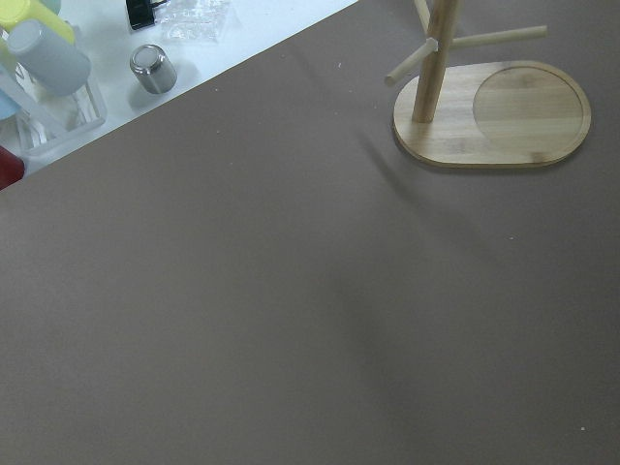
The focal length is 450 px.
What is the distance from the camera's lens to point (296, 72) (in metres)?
0.578

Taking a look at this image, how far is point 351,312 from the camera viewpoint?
47.0 cm

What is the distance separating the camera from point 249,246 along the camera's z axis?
506 mm

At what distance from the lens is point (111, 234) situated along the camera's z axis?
0.530 m

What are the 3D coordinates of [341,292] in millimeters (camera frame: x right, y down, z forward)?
(33, 60, 478)

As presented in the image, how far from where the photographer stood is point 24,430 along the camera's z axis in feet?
1.524

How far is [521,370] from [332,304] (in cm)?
19.3

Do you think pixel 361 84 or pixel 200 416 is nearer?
pixel 200 416

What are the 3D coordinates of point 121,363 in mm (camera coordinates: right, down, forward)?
(-200, 136, 478)

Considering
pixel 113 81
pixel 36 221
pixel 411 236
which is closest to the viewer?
pixel 411 236

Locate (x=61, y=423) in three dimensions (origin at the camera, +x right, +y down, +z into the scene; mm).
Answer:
(-257, 195, 463)

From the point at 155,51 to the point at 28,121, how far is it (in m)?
0.235

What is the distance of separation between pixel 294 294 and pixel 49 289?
28.4cm

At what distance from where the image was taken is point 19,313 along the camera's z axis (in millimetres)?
509

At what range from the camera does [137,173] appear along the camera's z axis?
554 mm

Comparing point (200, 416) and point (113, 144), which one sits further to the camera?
point (113, 144)

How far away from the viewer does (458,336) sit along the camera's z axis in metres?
0.450

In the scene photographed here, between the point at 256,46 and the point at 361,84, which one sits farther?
the point at 256,46

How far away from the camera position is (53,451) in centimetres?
45.5

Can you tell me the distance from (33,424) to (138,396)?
11.4 centimetres

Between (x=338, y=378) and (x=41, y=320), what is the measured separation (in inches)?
13.28

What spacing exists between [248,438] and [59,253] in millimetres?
307

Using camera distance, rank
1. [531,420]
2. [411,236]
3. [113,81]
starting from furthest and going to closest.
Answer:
[113,81] > [411,236] > [531,420]
